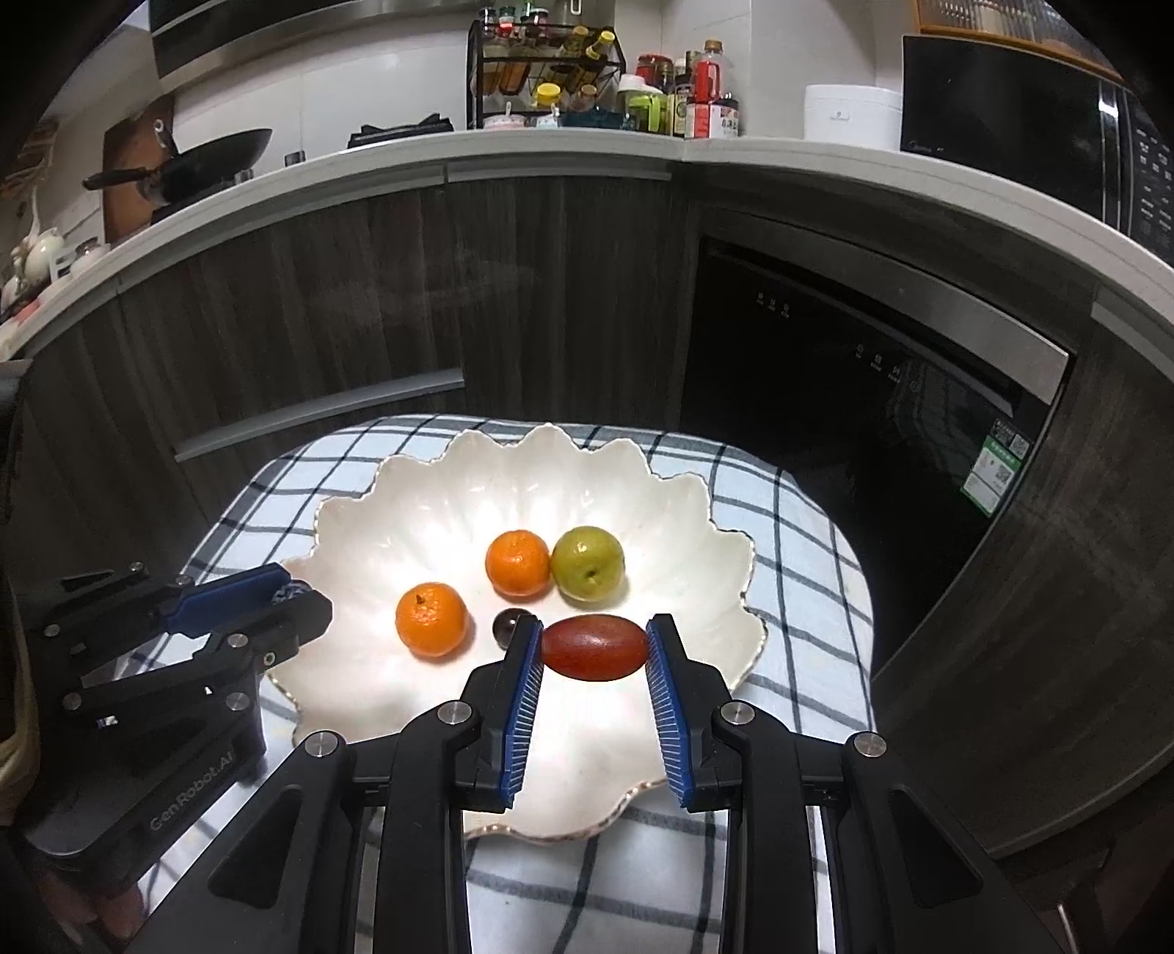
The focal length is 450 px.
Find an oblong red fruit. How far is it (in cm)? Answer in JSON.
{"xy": [595, 648], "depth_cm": 11.0}
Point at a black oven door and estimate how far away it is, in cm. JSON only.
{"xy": [844, 382], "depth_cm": 45.8}
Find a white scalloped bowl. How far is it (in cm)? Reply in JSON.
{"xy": [412, 529], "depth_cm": 31.5}
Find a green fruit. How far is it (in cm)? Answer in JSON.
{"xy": [588, 563], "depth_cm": 27.1}
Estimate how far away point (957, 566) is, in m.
0.349
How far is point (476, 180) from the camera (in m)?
0.510
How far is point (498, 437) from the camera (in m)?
0.449
